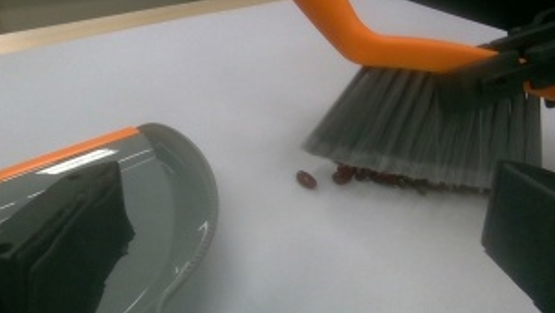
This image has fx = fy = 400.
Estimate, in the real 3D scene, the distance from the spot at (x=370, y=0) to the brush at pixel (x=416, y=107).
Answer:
44.5 centimetres.
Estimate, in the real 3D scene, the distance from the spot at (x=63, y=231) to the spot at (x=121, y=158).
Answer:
19.0 centimetres.
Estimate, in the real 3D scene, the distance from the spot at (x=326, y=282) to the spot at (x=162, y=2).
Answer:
166.4 centimetres.
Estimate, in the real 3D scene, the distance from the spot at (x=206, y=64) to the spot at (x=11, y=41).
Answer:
22.2 centimetres.
